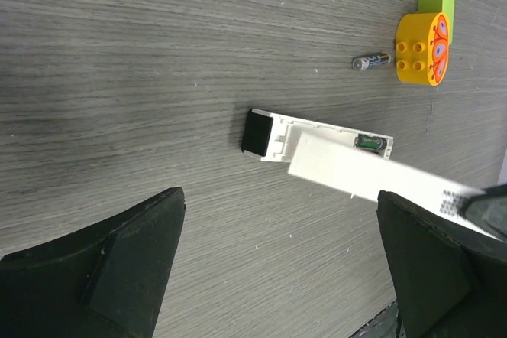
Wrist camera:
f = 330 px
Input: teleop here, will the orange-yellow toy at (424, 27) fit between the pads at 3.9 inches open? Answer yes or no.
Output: yes
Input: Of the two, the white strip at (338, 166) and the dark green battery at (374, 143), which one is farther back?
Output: the dark green battery
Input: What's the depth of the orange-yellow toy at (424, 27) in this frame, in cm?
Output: 27.9 centimetres
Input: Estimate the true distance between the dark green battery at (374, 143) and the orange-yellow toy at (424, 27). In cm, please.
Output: 10.9 centimetres
